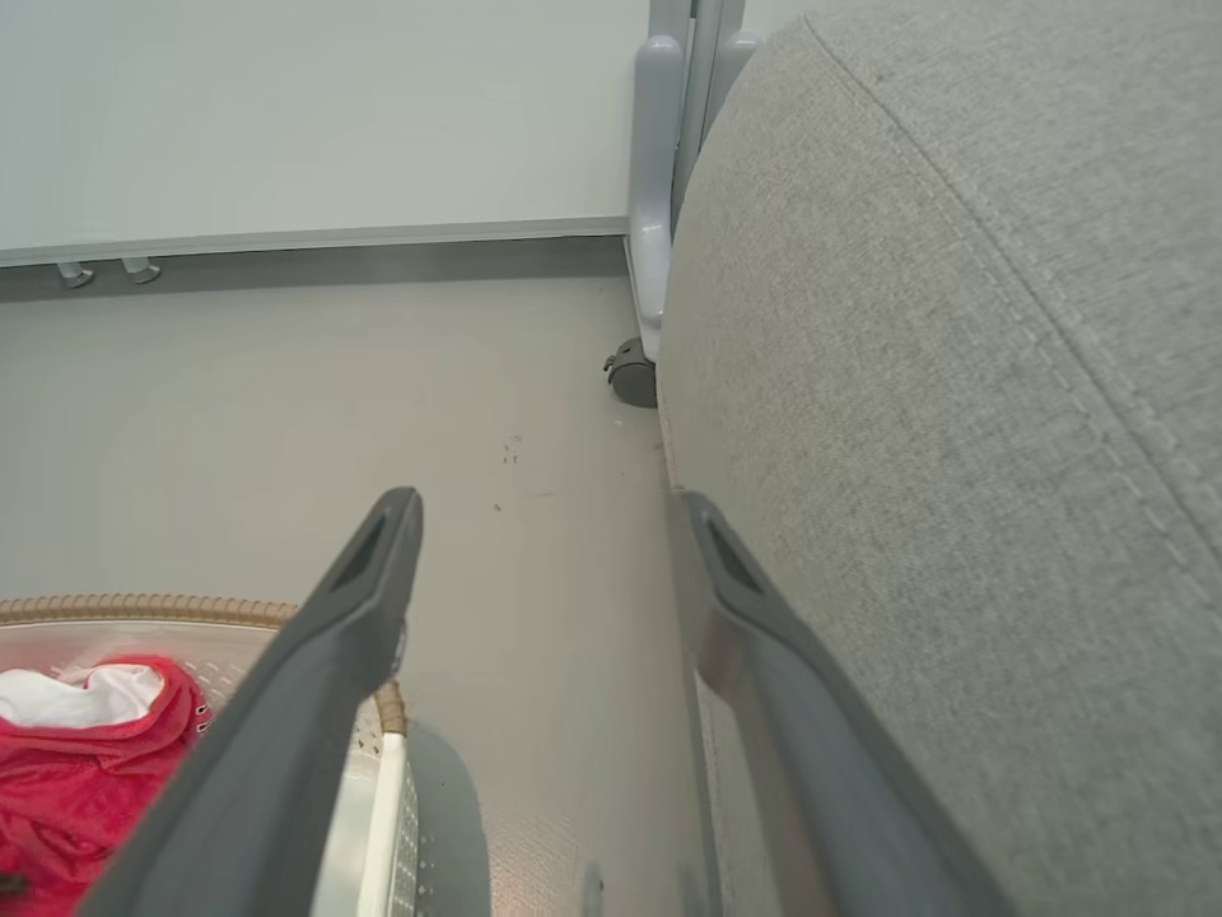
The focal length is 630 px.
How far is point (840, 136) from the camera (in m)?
0.208
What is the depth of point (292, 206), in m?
0.632
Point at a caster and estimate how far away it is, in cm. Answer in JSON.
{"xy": [630, 376], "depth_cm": 55.2}
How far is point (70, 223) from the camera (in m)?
0.648
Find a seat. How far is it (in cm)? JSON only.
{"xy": [979, 381], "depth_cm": 13.5}
